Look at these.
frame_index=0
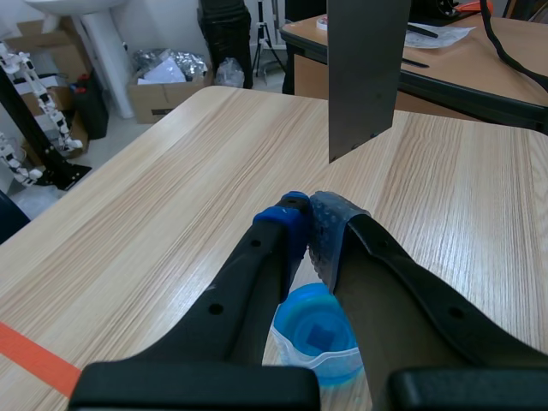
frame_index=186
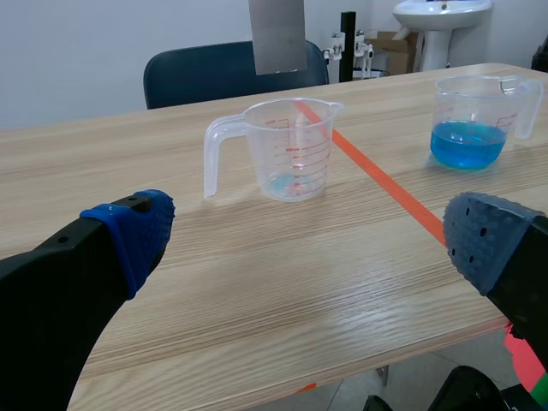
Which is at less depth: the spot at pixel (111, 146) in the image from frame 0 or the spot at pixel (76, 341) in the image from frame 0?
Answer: spot at pixel (76, 341) in the image from frame 0
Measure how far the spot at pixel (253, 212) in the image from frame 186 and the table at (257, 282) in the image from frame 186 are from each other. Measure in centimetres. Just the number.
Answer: 9.7
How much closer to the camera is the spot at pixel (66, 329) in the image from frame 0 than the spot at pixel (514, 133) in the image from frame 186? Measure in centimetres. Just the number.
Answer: 12.8
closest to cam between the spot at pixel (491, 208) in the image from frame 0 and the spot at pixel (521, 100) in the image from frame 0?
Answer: spot at pixel (491, 208) in the image from frame 0
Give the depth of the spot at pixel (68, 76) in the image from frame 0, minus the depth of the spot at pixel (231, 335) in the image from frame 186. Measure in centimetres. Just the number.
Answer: 195.8
